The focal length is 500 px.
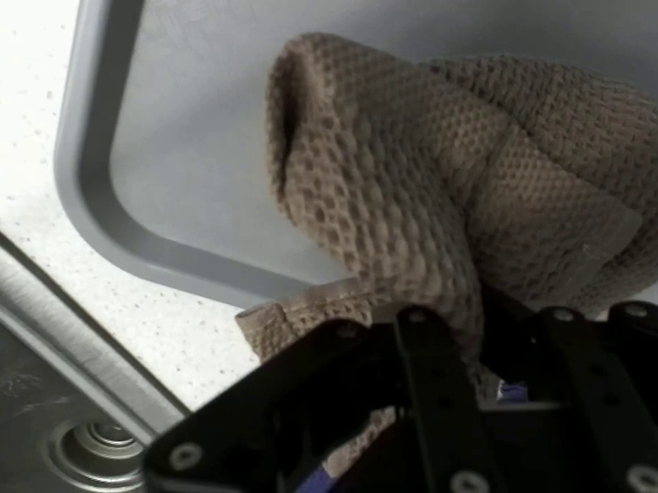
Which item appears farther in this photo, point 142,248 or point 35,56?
point 142,248

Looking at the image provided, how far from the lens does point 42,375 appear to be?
48.7cm

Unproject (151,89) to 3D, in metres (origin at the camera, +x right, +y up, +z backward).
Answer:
(-0.082, 0.073, -0.235)

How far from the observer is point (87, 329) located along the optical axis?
0.997 ft

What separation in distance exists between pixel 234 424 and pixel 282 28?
0.187 meters

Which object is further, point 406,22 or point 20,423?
point 20,423

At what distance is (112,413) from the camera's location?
0.341 m

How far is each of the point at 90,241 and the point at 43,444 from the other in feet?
1.300

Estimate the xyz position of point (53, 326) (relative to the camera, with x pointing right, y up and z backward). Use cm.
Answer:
(-16.3, -4.7, -30.3)

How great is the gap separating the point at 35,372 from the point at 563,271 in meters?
0.491

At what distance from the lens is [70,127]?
9.00 inches

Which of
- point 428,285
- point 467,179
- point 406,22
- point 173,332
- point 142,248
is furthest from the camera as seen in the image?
point 173,332

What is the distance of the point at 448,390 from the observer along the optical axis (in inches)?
3.50

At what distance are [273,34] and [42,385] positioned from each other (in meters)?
0.433

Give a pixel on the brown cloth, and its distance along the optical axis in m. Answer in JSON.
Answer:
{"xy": [375, 163], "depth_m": 0.130}

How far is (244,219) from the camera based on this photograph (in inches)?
10.59

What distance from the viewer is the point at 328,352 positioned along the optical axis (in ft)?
0.363

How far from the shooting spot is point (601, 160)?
0.506 feet
